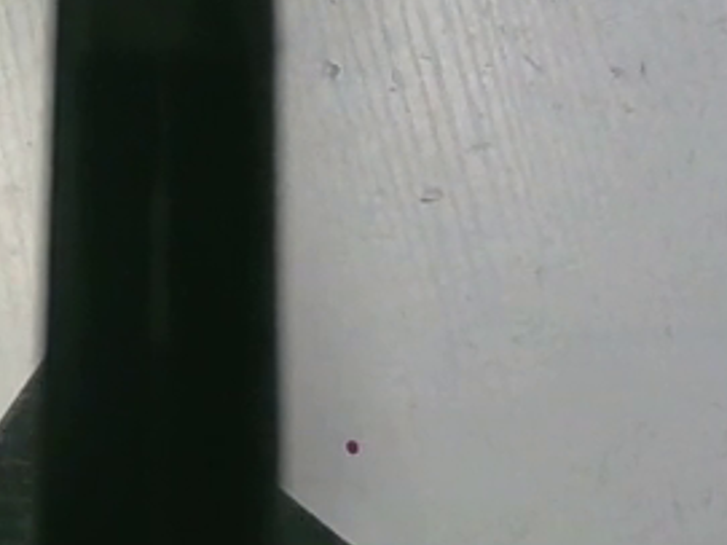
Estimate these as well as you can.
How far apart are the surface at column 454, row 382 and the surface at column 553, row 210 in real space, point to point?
4.6 centimeters
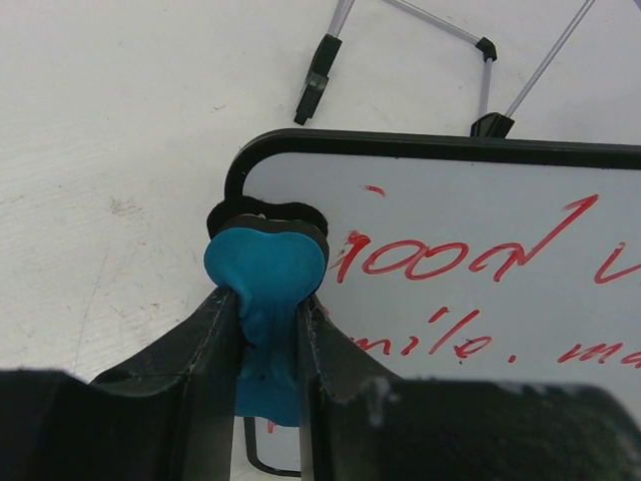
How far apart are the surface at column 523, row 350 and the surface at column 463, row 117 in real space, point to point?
26.8 centimeters
